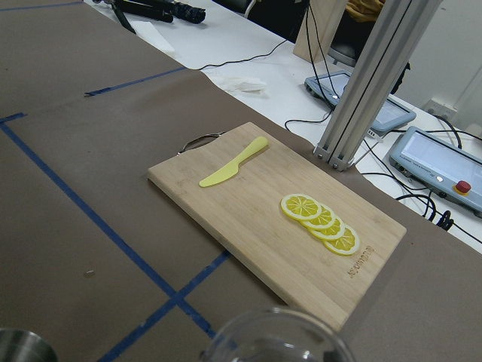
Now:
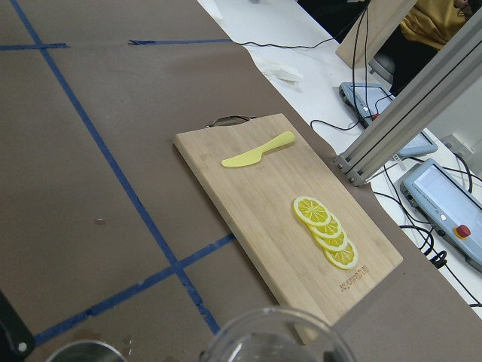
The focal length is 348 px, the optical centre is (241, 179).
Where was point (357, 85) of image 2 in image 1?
[321, 77]
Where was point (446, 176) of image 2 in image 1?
[432, 139]
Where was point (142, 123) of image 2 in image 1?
[113, 167]
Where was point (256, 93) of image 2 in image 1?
[221, 110]
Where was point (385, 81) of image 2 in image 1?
[349, 66]
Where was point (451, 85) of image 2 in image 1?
[398, 48]
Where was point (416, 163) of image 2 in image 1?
[399, 134]
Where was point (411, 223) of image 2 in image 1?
[409, 193]
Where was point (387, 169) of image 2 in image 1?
[372, 148]
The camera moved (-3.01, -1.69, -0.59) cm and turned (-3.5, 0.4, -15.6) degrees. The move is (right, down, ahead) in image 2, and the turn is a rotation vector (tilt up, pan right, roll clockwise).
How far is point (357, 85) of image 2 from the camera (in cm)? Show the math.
Same point in image 1: (321, 77)
Lens distortion: small
Corrected for the turn = (321, 77) rotated by (3.5, -0.4, 15.6) degrees = (348, 80)
Disparity in x = 348 − 357 = -9 px, too small to triangulate
Depth by eye ≈ 108.4 cm
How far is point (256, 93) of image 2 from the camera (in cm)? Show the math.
Same point in image 1: (221, 110)
Lens distortion: small
Corrected for the turn = (221, 110) rotated by (3.5, -0.4, 15.6) degrees = (241, 85)
Disparity in x = 241 − 256 = -15 px
Pixels from centre = 241 − 241 = 0 px
Depth = (focal length × move right − pixels from centre × move ahead) / disparity = (348 × (-3.01) − 0 × (-0.59)) / (-15) = (-1047.48 − 0) / (-15) = -1047.48 / (-15) = 69.8 cm
